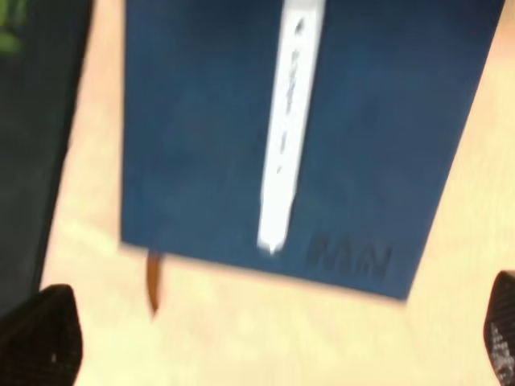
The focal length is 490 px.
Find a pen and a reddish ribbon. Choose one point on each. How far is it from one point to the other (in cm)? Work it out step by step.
Pen: pixel (289, 121), depth ≈ 22.4 cm
Reddish ribbon: pixel (152, 284), depth ≈ 28.6 cm
Difference across the image ≈ 11.5 cm
Depth difference = 28.6 - 22.4 = 6.2 cm
Distance = sqrt(difference across the image^2 + depth difference^2) = sqrt(11.5^2 + 6.2^2) = 13.1 cm
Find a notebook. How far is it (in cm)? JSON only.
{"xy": [193, 144], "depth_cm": 23.5}
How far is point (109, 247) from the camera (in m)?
0.279
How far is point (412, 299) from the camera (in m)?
0.271
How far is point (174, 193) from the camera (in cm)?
24.7
